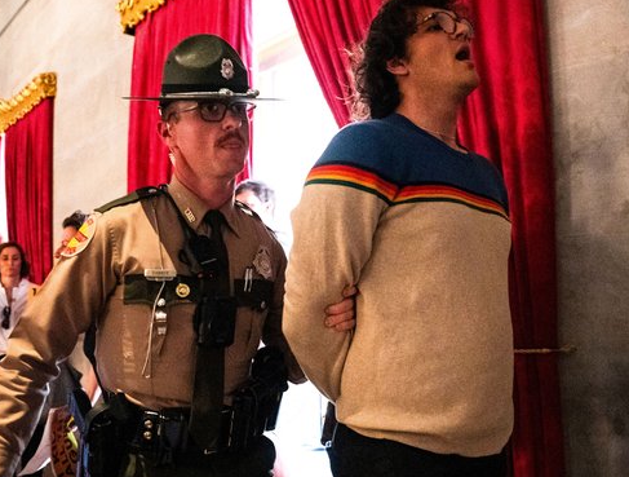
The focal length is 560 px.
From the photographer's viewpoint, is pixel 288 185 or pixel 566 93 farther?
pixel 288 185

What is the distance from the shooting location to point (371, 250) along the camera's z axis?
3.69 ft

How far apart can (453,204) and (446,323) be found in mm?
237

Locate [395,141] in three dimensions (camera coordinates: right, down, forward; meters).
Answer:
(0.16, -0.20, 1.15)

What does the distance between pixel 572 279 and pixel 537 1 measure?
36.9 inches

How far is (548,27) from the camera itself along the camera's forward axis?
6.39 ft

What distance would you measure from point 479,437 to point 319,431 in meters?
2.54

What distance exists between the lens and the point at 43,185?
6.06 metres

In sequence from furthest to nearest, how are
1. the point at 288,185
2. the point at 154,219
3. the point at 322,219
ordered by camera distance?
the point at 288,185, the point at 154,219, the point at 322,219

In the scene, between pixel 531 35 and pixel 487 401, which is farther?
pixel 531 35

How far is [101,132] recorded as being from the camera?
499cm

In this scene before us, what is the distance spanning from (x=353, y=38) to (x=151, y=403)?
1.78m

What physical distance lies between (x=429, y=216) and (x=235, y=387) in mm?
645

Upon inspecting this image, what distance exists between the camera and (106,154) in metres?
4.89

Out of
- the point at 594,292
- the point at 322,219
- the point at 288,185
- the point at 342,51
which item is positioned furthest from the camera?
the point at 288,185

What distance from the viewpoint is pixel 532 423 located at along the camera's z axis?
5.82ft

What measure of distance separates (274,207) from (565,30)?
5.79 feet

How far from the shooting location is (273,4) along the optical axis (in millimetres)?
3964

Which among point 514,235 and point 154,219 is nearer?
point 154,219

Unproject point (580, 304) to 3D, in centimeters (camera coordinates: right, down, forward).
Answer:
(84, 21, 180)

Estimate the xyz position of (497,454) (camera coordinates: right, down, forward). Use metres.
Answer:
(0.38, 0.45, 1.19)

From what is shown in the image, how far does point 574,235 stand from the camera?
183 centimetres

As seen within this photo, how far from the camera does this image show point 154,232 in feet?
4.53
